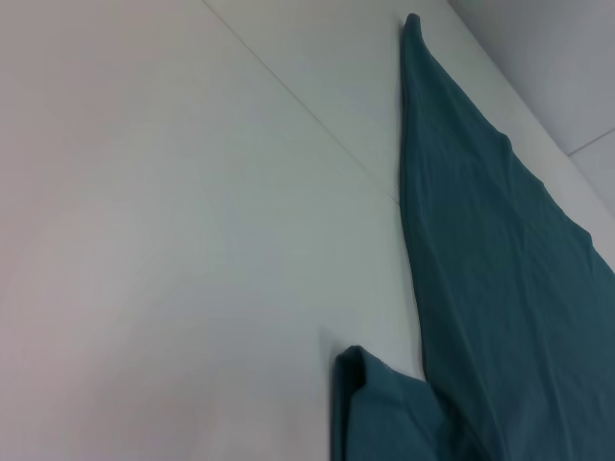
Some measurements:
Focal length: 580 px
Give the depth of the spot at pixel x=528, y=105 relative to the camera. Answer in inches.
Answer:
35.9 inches.
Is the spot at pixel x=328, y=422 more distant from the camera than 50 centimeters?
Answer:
No.
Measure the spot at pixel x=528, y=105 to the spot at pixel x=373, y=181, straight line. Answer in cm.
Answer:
64.8 centimeters.
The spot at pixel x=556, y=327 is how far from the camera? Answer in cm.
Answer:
48.4 centimeters.
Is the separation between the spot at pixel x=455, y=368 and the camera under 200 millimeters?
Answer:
No.
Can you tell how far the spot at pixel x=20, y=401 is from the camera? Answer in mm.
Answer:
145 millimeters.
